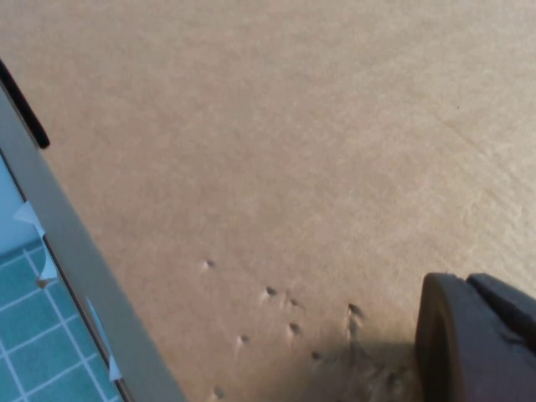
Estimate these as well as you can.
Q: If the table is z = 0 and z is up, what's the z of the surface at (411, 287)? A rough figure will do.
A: roughly 0 millimetres
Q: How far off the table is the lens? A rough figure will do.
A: roughly 113 millimetres
